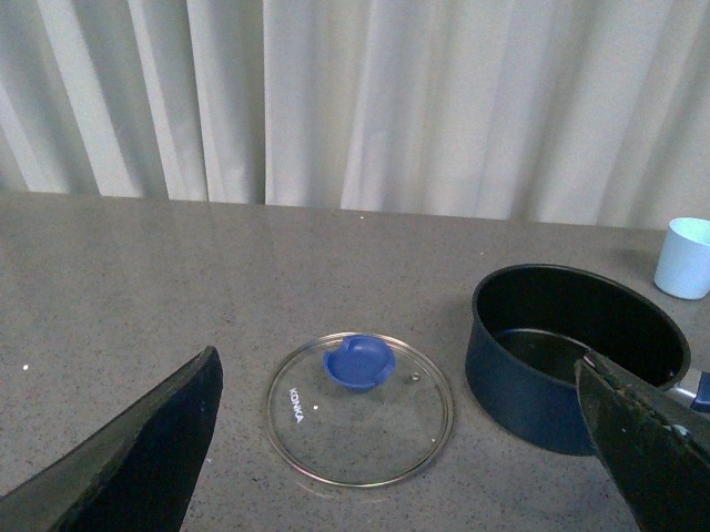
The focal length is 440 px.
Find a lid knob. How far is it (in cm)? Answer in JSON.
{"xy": [361, 365], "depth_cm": 37.5}
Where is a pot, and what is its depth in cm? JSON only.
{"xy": [540, 315], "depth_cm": 46.9}
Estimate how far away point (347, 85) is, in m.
0.65
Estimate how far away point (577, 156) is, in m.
0.66
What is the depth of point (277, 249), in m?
0.64
